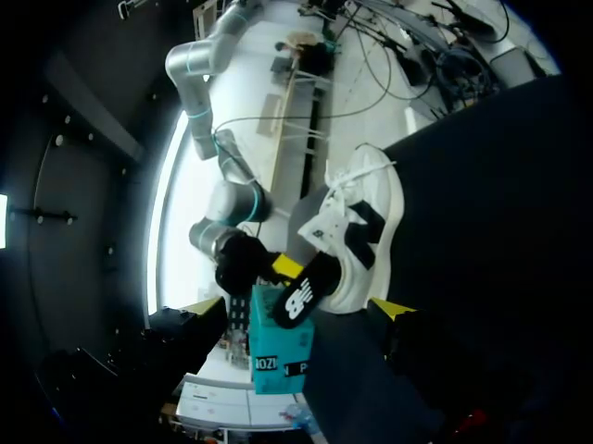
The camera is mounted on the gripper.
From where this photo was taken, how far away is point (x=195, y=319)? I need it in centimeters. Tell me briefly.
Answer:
Seen from the camera, point (x=195, y=319) lies at a depth of 7.1 cm.
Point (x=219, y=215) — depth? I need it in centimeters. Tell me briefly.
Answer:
The depth of point (x=219, y=215) is 46.3 cm.
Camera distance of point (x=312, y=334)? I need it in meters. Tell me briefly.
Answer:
The estimated depth of point (x=312, y=334) from the camera is 0.494 m.
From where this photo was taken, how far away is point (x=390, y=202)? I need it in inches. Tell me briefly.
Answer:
Point (x=390, y=202) appears at a camera distance of 10.3 in.
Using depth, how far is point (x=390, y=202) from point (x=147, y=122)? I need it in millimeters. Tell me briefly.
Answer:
Point (x=147, y=122) lies at a distance from point (x=390, y=202) of about 3830 mm.
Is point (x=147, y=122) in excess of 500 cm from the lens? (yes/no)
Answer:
no
